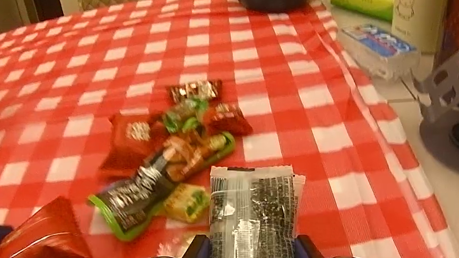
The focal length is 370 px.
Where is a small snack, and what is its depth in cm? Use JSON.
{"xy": [188, 200], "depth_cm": 22.2}
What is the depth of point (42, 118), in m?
0.331
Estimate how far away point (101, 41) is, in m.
0.469
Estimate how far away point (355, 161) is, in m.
0.256
